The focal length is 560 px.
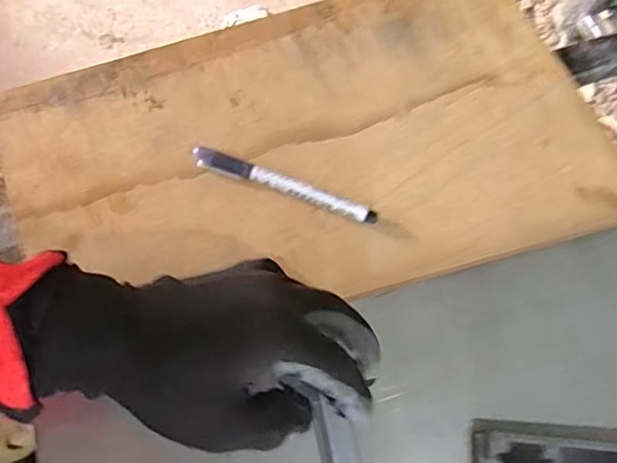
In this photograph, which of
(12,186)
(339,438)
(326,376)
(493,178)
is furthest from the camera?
(493,178)

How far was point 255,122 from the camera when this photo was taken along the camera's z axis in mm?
410

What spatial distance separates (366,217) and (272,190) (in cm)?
6.8

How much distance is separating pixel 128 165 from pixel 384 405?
23.4 cm

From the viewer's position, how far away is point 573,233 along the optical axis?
1.319 feet

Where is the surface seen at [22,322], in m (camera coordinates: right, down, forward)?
(-0.124, 0.039, 0.237)

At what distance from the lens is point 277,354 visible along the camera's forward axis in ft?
0.858

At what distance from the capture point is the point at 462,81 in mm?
437

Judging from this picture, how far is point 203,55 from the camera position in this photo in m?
0.427

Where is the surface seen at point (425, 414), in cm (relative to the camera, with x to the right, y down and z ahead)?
(6.9, 10.9, 34.7)

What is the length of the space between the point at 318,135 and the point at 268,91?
5.3cm

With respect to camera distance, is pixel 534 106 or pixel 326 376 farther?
pixel 534 106

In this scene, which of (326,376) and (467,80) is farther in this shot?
(467,80)

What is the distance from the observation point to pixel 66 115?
40.0 cm

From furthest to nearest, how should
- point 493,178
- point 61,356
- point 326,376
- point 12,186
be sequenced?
point 493,178, point 12,186, point 326,376, point 61,356

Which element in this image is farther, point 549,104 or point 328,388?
point 549,104

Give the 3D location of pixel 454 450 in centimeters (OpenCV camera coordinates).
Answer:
(8.5, 12.8, 34.2)

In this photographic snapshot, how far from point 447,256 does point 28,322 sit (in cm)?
26.5

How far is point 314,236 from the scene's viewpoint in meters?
0.384

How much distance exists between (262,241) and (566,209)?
0.713 feet

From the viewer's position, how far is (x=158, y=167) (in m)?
0.390

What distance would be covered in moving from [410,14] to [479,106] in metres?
0.100

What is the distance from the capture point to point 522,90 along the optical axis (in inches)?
17.36
